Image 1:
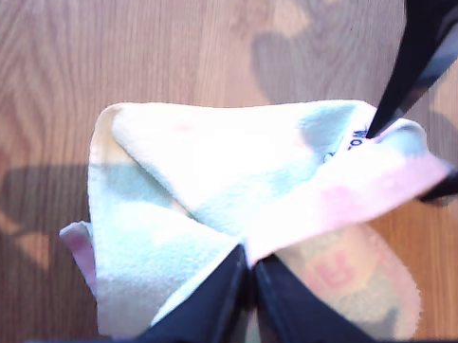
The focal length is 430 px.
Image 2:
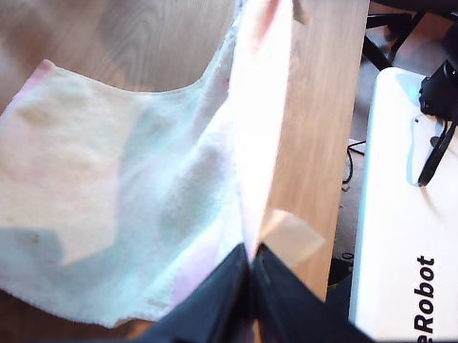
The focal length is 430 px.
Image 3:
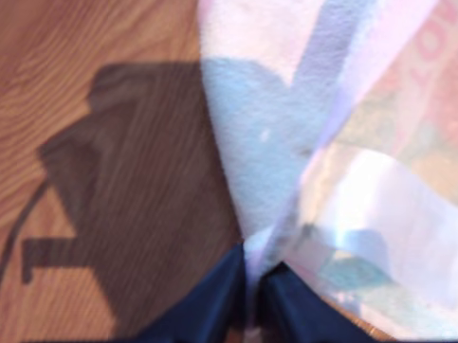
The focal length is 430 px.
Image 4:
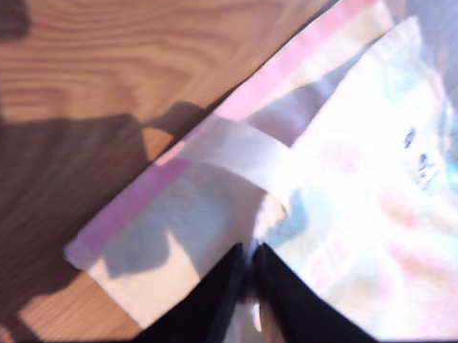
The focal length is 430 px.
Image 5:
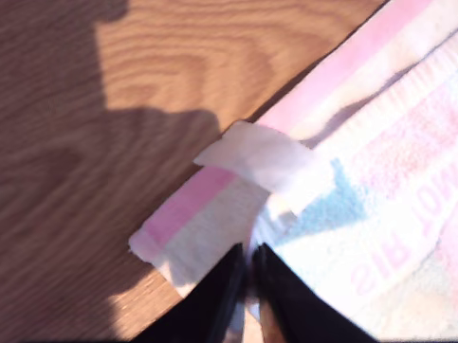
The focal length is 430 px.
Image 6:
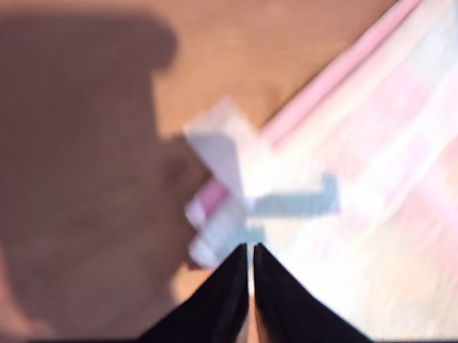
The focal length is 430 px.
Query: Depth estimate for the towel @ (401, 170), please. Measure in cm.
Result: approximately 23.4 centimetres
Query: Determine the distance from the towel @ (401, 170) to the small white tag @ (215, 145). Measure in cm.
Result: approximately 10.3 centimetres
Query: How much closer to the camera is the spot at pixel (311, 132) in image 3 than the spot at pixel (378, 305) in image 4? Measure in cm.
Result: 7.6 centimetres
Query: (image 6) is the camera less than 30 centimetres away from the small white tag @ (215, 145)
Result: yes
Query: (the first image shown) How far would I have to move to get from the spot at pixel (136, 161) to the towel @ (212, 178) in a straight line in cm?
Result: approximately 4.3 centimetres
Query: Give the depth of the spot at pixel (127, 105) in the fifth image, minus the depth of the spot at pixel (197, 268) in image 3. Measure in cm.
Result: -2.9 centimetres
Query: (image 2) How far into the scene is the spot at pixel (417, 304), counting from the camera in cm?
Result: approximately 44.4 centimetres
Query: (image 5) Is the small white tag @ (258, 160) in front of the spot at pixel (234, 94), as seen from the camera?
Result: yes
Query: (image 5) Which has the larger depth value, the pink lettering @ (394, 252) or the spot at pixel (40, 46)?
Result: the pink lettering @ (394, 252)
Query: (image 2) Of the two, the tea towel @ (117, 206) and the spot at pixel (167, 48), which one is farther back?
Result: the spot at pixel (167, 48)
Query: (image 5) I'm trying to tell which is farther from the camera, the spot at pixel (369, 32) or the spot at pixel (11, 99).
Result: the spot at pixel (369, 32)
